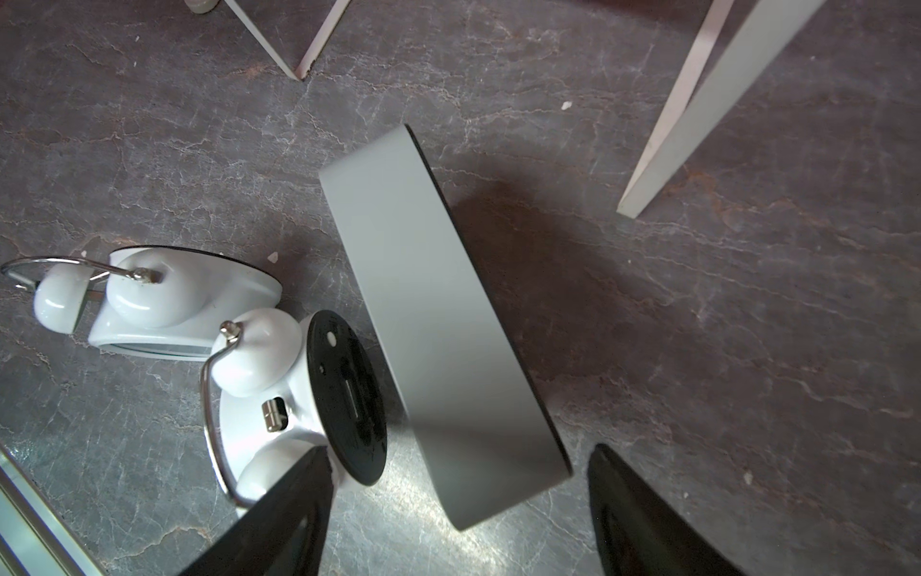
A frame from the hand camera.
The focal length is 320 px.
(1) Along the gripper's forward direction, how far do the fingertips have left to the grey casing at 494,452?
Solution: 0.6 cm
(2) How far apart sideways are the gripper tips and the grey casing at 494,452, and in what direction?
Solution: right: 1.2 cm
